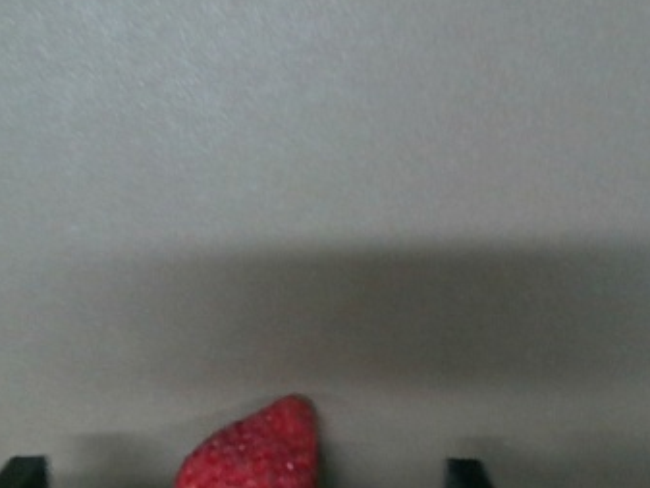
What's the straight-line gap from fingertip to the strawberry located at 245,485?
Approximately 0.8 inches.
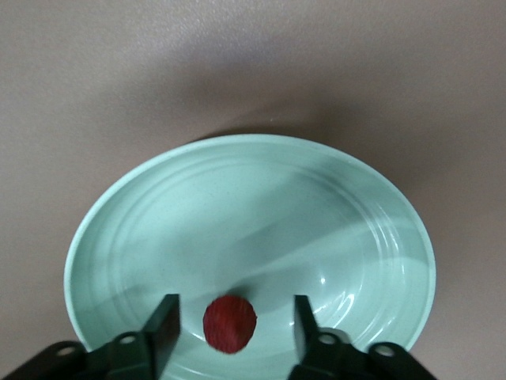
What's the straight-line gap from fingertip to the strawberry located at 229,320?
Approximately 0.4 inches.
